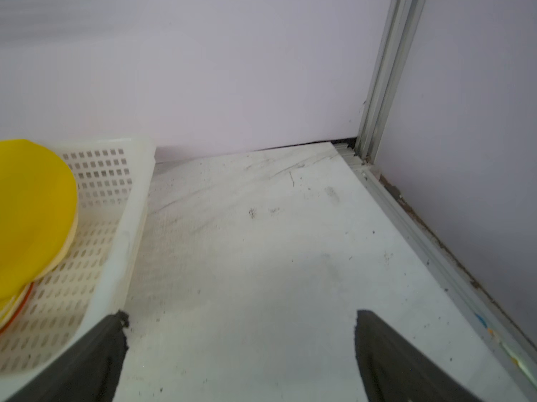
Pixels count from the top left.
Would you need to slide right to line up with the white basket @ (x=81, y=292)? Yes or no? no
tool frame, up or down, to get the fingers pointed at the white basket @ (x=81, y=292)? Move down.
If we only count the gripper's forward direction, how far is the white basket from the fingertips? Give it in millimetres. 132 mm along the approach axis.
